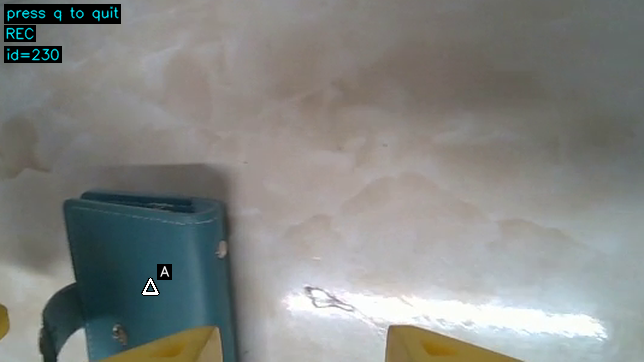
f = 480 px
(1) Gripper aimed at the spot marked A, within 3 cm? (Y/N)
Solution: N
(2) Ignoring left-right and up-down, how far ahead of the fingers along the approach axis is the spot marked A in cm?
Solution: 6.7 cm
